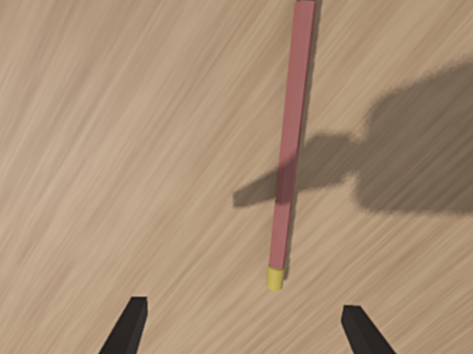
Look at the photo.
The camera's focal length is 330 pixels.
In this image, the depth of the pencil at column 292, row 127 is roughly 14.3 cm.
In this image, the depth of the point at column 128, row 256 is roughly 17.0 cm.
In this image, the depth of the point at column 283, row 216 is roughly 15.8 cm.
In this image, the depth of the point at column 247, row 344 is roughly 19.7 cm.
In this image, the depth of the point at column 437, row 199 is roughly 16.9 cm.
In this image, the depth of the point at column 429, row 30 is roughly 14.1 cm.
